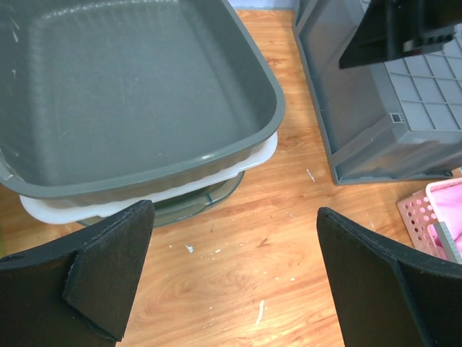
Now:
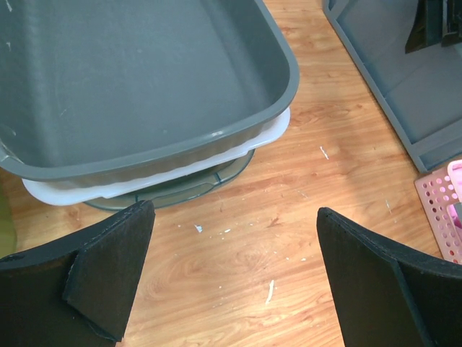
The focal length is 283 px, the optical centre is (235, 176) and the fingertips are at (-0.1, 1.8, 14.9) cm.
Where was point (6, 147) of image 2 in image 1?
[9, 167]
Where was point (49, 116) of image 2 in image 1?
[49, 139]
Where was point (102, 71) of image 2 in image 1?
[101, 98]
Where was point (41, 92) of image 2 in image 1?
[42, 116]
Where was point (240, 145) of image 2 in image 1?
[231, 167]
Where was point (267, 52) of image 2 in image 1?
[256, 81]
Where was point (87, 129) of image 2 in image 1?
[85, 150]
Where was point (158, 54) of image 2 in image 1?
[154, 82]
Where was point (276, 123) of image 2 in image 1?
[264, 147]
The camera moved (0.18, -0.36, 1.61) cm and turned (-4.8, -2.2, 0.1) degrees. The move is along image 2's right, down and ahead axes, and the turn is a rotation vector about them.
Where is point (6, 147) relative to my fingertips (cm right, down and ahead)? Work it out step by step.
Same point in image 1: (9, 167)
Lens distortion: small
With the camera's turn undone = (9, 167) rotated by (4.8, 2.2, -0.1) degrees = (25, 144)
Parallax in x = 25 - 6 = 19 px
Pixels from centre = 25 - 235 = -210 px
Depth = (focal length * move right - pixels from centre * move ahead) / parallax = (283 * 0.18 - (-210) * 1.61) / 19 = (50.94 - (-338.1)) / 19 = 389.04 / 19 = 20.5 cm
Right of the camera ~ -16.9 cm
Down from the camera ~ -2.1 cm
From the fingertips = (right, down, depth) - fingertips = (-16.9, -2.1, 20.5) - (-0.1, 1.8, 14.9) = (-16.8, -3.9, 5.6) cm
Would closing now pinch that exact spot? no
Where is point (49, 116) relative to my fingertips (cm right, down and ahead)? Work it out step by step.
Same point in image 1: (49, 139)
Lens distortion: small, but the point shifts too little to triangulate reliably
Depth ~ 27.7 cm
Right of the camera ~ -18.5 cm
Down from the camera ~ -5.9 cm
From the fingertips = (right, down, depth) - fingertips = (-18.5, -5.9, 27.7) - (-0.1, 1.8, 14.9) = (-18.4, -7.7, 12.8) cm
Would closing now pinch that exact spot? no
